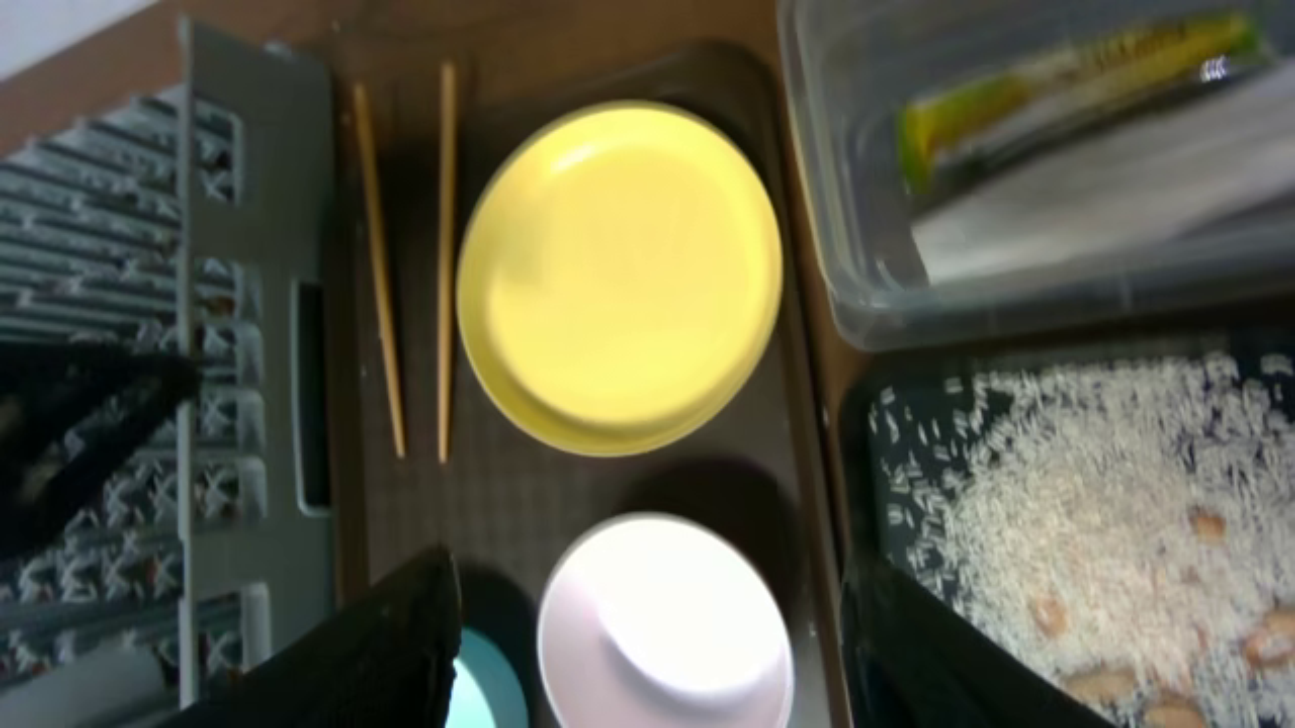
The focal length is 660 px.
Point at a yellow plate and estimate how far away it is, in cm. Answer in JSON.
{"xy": [622, 259], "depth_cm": 36.3}
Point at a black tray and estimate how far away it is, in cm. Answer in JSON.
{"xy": [519, 494], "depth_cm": 37.6}
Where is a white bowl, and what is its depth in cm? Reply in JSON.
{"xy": [662, 629], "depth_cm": 33.0}
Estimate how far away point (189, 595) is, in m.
0.333
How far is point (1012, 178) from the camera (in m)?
0.279
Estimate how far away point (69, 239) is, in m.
0.446
